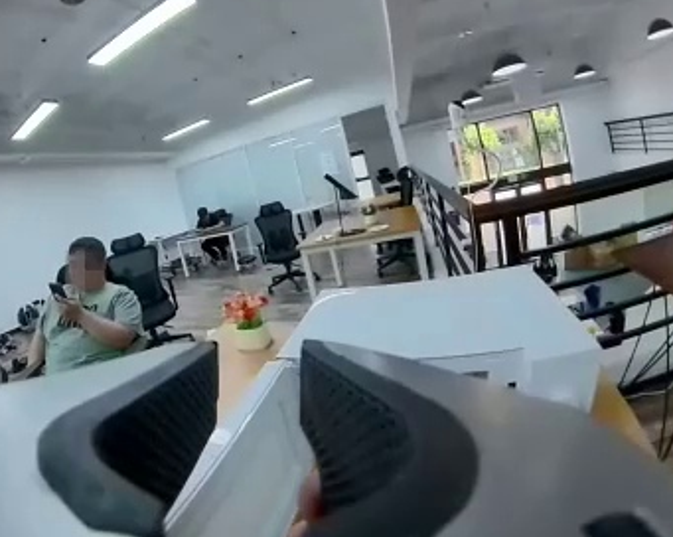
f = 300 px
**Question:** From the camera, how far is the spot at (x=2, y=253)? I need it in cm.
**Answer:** Its depth is about 263.5 cm.

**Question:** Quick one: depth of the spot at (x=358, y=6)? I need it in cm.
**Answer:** Roughly 300.4 cm from the viewpoint.

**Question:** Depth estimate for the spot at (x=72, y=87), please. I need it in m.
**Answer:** About 2.605 m from the camera.

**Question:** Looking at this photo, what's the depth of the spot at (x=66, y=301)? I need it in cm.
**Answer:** It's about 98.2 cm away.

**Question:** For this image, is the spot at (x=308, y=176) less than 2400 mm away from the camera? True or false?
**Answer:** False

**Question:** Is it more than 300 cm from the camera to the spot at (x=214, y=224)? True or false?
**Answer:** True

